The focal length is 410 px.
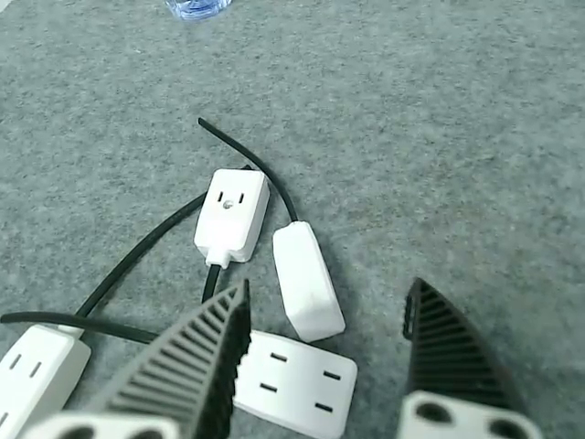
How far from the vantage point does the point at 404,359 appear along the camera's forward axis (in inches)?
7.06

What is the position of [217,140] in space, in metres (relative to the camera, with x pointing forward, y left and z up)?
(0.274, 0.049, 0.053)

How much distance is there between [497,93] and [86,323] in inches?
10.88

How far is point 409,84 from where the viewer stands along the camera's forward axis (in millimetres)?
285

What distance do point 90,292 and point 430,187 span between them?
0.192 m

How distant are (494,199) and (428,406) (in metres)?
0.175

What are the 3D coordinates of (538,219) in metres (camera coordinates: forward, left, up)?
(0.212, -0.127, 0.000)

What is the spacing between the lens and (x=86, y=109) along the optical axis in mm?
312

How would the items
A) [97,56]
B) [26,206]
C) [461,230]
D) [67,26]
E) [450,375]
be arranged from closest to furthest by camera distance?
[450,375]
[461,230]
[26,206]
[97,56]
[67,26]

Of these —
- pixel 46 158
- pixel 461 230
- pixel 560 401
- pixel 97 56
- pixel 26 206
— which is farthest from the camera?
pixel 97 56

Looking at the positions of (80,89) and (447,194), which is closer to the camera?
(447,194)

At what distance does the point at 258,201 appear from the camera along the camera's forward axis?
21.6 centimetres

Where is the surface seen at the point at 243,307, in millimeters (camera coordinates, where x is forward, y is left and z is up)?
(112, 13, -24)

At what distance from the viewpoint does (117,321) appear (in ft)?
0.676

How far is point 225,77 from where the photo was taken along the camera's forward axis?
315 mm

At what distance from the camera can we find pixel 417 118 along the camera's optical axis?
265 mm

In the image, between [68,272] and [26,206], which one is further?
[26,206]

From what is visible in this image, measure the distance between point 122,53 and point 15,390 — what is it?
282 millimetres

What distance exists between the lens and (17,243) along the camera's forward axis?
9.57 inches

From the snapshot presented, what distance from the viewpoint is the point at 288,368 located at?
0.159m

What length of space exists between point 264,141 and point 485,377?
21.0 centimetres

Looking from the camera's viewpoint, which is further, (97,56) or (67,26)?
(67,26)

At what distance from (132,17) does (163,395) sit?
397 millimetres
